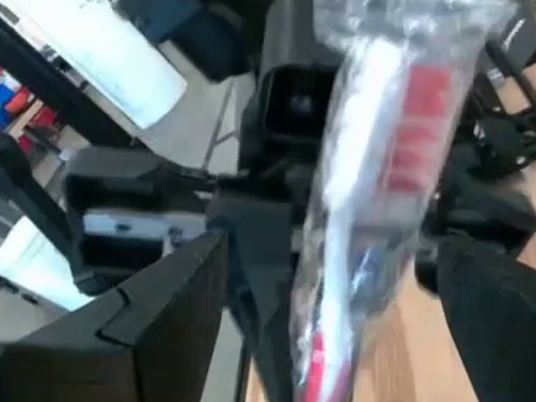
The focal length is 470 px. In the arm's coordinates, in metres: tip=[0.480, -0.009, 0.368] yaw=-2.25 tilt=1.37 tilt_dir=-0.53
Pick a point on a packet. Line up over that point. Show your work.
Packet: pixel (382, 181)
Going straight down, the gripper lands at: (333, 248)
Offset right in the image ≈ 0.018 m
Offset up in the image ≈ 0.002 m
Image right, in the arm's axes = (cos(yaw), sin(yaw)) = (cos(-2.25), sin(-2.25)) = (-0.628, -0.778)
Image up, in the arm's axes = (-sin(yaw), cos(yaw)) = (0.778, -0.628)
Move = offset right × image right + offset up × image up = 0.018 × (-0.628, -0.778) + 0.002 × (0.778, -0.628) = (-0.010, -0.015) m
New position = tip + move = (0.480, -0.009) + (-0.010, -0.015) = (0.470, -0.024) m
Length of the move = √((-0.010)² + (-0.015)²) = 0.018 m
Already lined up (within 0.02 m)? 0.018 < 0.02, so yes
